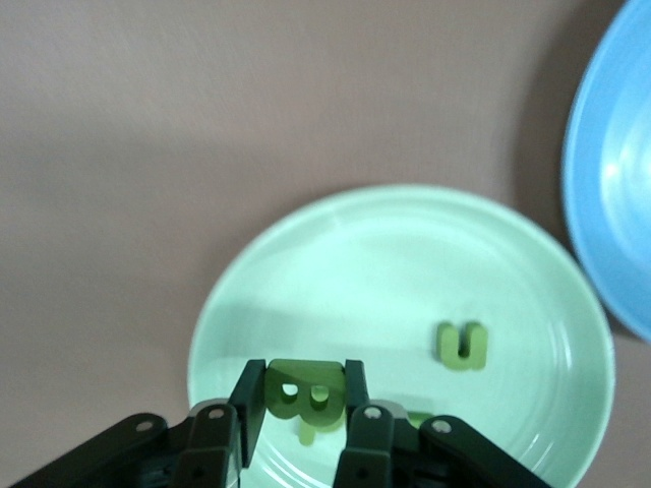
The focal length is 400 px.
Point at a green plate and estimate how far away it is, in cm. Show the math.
Location: (358, 277)
Endpoints: (223, 274), (613, 363)
Size in pixels = √((613 − 223)² + (363 − 274)²) = 400 px
Real size ≈ 18.0 cm
Depth = focal length × real size ÷ size in pixels = 400 × 18.0 ÷ 400 = 18.0 cm
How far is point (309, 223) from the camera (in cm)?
17.2
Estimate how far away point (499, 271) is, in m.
0.191
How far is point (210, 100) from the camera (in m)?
0.186
